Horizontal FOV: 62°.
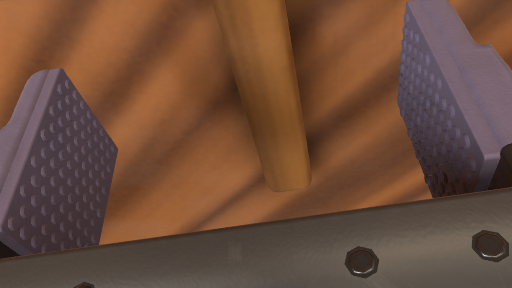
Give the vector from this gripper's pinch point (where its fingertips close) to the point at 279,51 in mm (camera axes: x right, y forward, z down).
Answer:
(12, 11, -13)

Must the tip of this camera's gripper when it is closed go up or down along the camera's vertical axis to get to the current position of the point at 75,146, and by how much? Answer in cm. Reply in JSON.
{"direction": "down", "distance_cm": 1.8}

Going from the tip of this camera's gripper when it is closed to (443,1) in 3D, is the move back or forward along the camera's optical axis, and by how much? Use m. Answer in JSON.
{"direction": "back", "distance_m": 0.024}

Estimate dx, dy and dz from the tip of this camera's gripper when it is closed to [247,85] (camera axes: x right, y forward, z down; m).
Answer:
(0.002, 0.022, -0.003)

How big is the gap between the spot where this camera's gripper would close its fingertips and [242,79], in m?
0.02

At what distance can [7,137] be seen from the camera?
104 millimetres

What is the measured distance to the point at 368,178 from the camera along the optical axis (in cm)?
22.3

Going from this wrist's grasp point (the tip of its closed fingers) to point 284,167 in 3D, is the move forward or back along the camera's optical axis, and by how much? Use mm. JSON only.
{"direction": "forward", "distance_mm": 60}

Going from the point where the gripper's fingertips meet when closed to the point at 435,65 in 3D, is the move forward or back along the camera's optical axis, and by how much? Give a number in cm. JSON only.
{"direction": "back", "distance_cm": 3.4}

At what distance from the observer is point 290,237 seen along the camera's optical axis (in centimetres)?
6.6

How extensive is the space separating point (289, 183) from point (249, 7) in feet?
0.31

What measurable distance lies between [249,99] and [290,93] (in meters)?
0.01

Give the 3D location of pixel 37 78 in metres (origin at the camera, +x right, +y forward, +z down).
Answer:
(-0.060, 0.118, -0.018)

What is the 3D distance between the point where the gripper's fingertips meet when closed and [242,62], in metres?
0.02

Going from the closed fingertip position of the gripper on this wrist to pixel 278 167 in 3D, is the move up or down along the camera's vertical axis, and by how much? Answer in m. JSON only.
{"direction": "down", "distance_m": 0.028}

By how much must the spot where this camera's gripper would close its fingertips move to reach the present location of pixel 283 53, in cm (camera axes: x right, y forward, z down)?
(1.4, 1.2, -1.2)

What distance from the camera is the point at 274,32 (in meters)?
0.14

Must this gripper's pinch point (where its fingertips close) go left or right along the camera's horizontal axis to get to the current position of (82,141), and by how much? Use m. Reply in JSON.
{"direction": "left", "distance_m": 0.046}

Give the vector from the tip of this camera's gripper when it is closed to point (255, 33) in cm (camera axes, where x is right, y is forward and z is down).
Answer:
(0.4, 0.5, -1.7)
